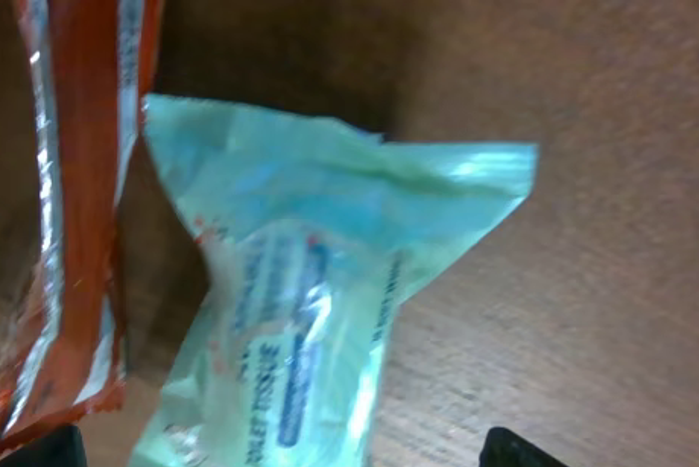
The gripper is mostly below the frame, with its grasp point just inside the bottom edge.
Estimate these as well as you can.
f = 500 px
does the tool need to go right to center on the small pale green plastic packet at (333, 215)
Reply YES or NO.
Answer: YES
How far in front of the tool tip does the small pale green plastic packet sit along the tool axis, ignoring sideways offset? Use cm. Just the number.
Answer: 2.8
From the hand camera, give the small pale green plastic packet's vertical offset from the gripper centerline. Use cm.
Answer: up by 3.9
